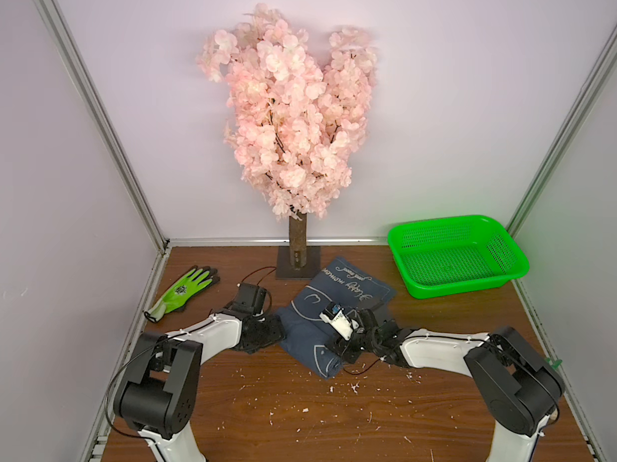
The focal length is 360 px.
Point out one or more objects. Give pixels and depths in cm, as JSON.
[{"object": "green plastic basket", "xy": [459, 255], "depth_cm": 118.6}, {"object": "pink cherry blossom tree", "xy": [293, 113], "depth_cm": 68.0}]
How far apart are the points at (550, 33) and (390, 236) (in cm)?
75.0
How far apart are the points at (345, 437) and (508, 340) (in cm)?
46.6
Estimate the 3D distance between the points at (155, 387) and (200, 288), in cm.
61.3
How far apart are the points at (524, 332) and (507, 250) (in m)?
0.256
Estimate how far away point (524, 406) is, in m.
0.485
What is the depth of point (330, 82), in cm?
77.1
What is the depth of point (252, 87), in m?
0.699
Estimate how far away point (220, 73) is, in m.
0.705
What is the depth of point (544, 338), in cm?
104.8
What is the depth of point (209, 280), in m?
1.114
